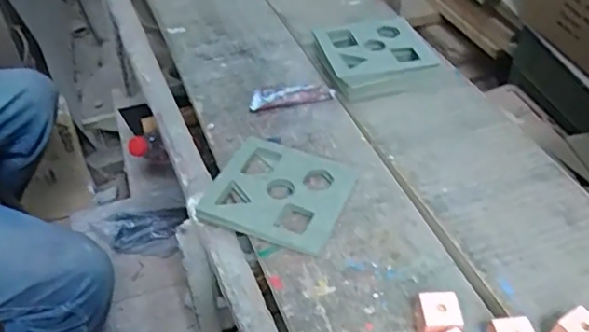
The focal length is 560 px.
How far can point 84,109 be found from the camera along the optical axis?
1647 mm

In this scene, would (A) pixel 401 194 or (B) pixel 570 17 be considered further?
(B) pixel 570 17

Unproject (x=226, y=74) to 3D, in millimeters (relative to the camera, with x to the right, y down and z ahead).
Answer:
(-94, -126, 765)

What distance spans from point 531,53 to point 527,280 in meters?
1.095

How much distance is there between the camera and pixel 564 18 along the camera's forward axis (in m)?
1.230

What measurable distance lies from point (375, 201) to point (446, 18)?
1.399 m

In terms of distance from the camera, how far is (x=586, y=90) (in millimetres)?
1258

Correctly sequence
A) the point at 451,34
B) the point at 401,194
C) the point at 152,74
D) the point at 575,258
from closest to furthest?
the point at 575,258, the point at 401,194, the point at 152,74, the point at 451,34

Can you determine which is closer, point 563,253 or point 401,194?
point 563,253

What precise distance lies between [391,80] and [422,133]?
9.2 cm

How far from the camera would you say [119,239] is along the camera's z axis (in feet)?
3.117

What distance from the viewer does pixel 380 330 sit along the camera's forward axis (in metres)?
0.488

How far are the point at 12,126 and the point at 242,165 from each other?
1.601ft

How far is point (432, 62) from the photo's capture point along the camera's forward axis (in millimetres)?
745

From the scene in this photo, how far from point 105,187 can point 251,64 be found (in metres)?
0.829

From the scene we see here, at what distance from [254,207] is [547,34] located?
3.328ft

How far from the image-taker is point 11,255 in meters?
0.642

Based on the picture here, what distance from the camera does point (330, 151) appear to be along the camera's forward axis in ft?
2.141

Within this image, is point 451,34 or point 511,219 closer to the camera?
point 511,219

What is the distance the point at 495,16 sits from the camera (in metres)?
1.595

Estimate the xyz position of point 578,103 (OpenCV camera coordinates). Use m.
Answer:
(0.665, -0.147, 1.309)

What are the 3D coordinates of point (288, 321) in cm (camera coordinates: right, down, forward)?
(-0.5, 13.8, 49.8)

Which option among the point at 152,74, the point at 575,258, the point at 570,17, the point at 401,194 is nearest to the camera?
the point at 575,258
